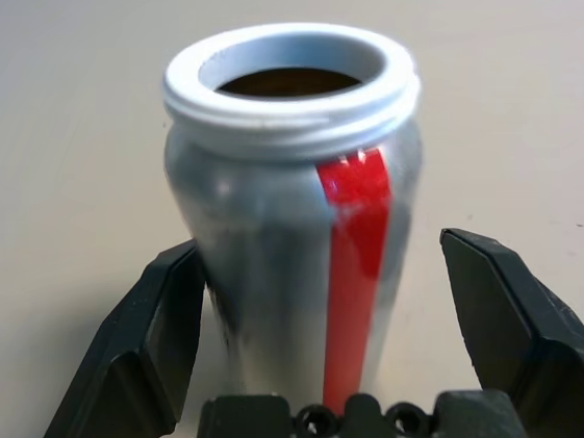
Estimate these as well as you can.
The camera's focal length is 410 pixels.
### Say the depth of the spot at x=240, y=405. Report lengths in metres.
0.063 metres.

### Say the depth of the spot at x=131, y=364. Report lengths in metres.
0.077 metres.

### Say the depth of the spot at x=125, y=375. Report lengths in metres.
0.077 metres.

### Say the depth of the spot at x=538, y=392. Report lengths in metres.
0.076 metres.

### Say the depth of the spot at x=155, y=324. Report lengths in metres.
0.083 metres.

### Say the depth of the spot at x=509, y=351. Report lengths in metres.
0.082 metres.

